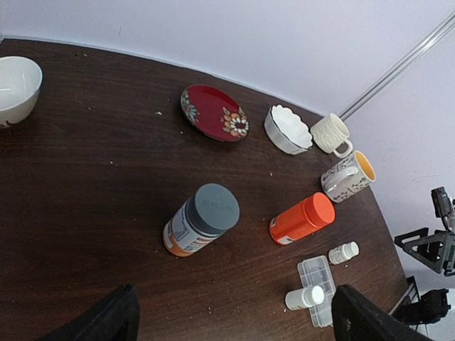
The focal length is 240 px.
Measured in real life, the narrower of the orange bottle at pixel <313, 213> and the small white bottle at pixel <307, 298> is the small white bottle.
toward the small white bottle at pixel <307, 298>, the camera-relative depth direction for the white bowl at pixel <293, 129>: closer
Vertical direction in the photo, the orange bottle at pixel <313, 213> to the small white bottle at pixel <307, 298>: down.
Pushing the white bowl at pixel <293, 129> to the orange bottle at pixel <313, 213> moves it, in depth from the camera, closer
For the orange bottle at pixel <313, 213> to be centred across the width of the image, it must move to the left.
In order to be centred horizontally, the small white bottle at pixel <307, 298> would have to be shifted to the left.
